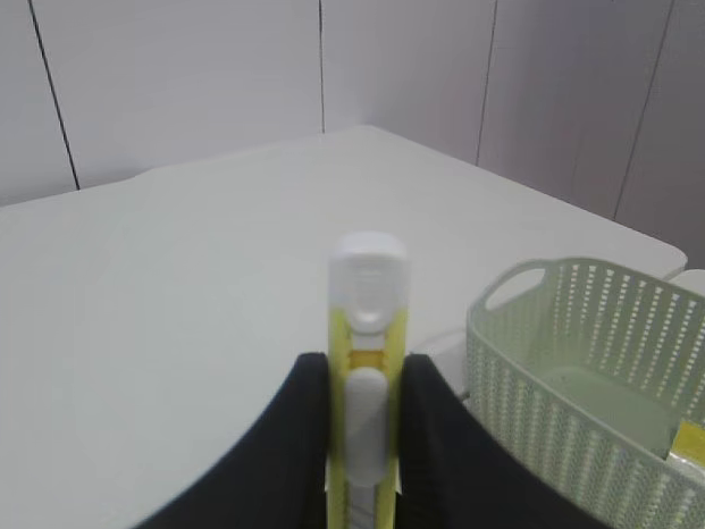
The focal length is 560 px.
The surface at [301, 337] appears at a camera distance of 479 millimetres.
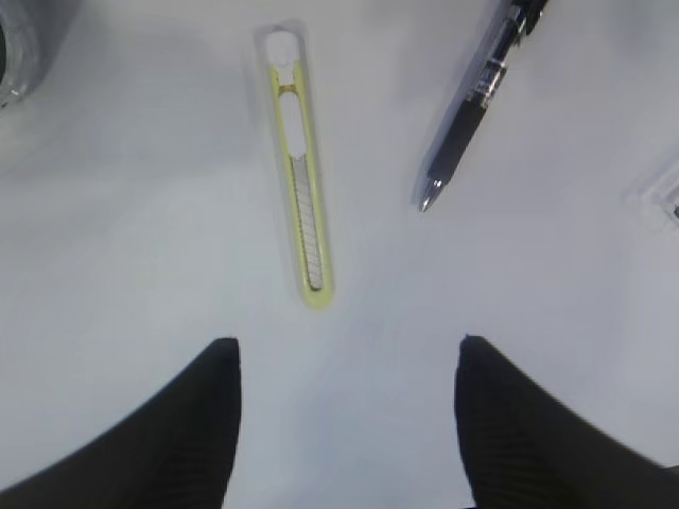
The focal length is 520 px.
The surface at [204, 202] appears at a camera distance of 249 millimetres.
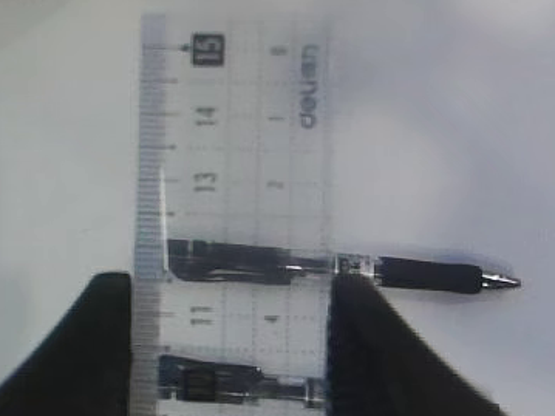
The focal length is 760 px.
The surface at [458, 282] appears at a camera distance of 308 millimetres.
